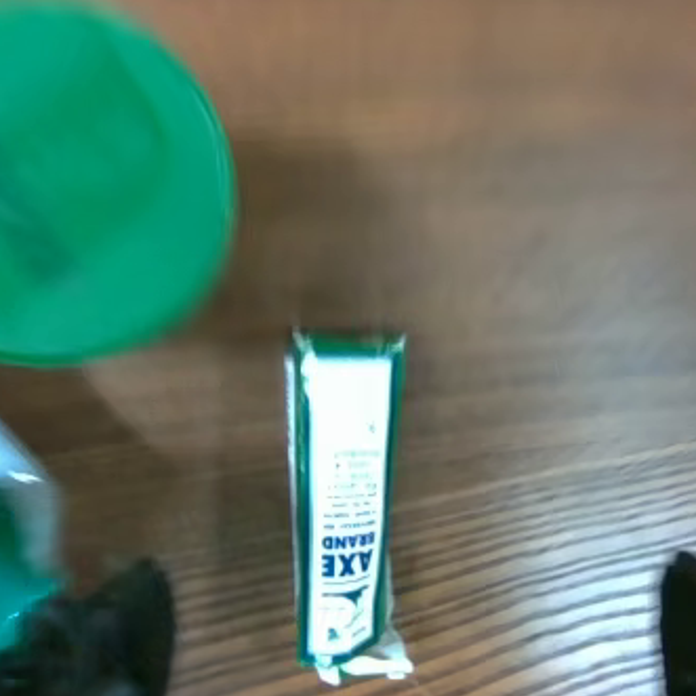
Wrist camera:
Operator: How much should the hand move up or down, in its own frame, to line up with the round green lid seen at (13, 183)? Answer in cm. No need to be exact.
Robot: up: 5
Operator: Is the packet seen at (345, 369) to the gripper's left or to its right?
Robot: left
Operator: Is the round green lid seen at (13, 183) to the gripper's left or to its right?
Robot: left
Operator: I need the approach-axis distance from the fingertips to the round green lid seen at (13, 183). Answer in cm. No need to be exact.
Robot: 5
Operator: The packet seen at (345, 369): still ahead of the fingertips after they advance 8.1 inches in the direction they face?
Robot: No.
